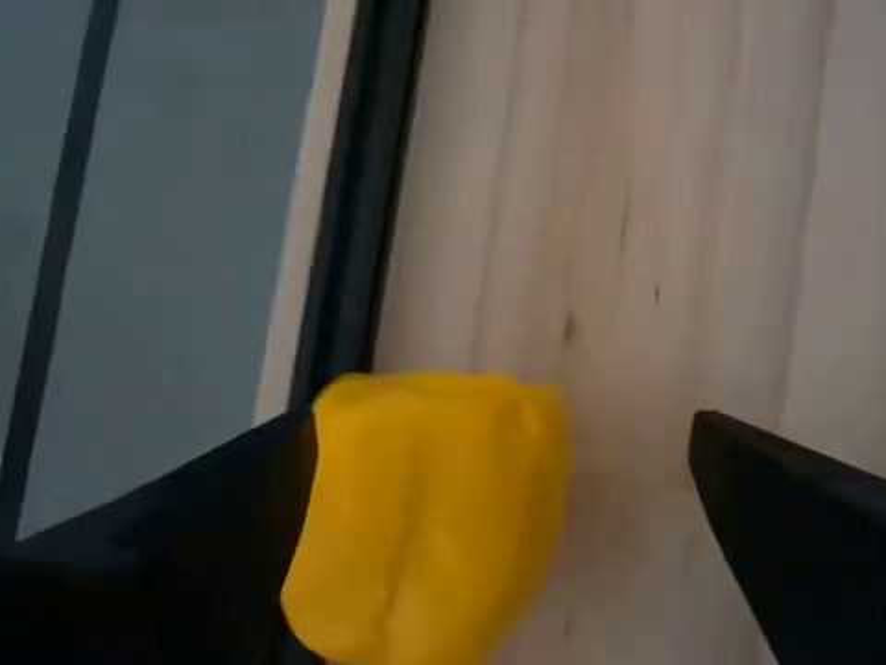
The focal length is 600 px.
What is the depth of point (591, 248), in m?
0.193
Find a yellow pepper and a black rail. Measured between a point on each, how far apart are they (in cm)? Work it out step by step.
Yellow pepper: at (429, 508), depth: about 13.2 cm
Black rail: at (366, 204), depth: about 20.0 cm
Offset across the image: about 8.6 cm
Depth offset = 20.0 - 13.2 = 6.8 cm
Straight-line distance = sqrt(offset across the image^2 + depth offset^2) = sqrt(8.6^2 + 6.8^2) = 11.0 cm
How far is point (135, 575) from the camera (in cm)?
5.4
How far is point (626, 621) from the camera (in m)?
0.179
